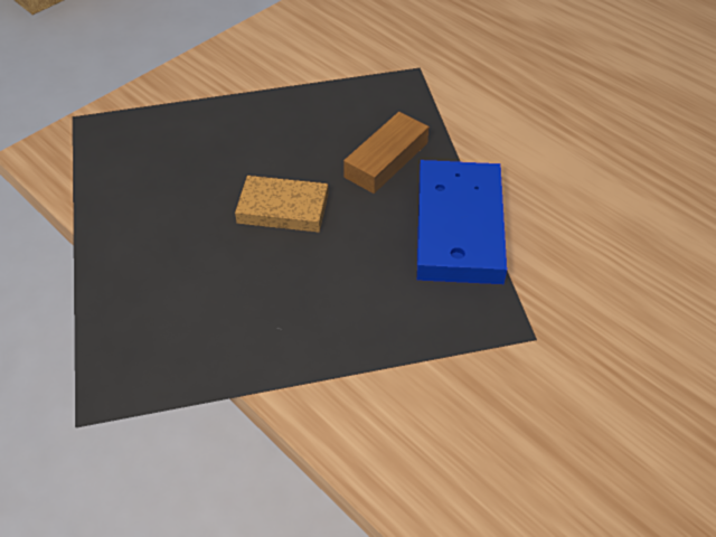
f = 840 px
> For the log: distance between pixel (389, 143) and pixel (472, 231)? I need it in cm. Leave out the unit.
13
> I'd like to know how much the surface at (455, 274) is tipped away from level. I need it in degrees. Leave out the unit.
90
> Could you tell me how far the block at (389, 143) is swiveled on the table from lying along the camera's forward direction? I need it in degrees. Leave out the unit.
38
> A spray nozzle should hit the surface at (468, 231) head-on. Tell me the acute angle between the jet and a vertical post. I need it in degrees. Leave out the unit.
0
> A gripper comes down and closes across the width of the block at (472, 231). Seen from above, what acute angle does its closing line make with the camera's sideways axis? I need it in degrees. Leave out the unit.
4
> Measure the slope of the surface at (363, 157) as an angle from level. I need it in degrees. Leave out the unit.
0
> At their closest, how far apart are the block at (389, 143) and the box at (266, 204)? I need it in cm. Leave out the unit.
3
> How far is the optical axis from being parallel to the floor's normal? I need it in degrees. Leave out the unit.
39
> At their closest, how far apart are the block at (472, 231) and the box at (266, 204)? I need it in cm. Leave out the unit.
9
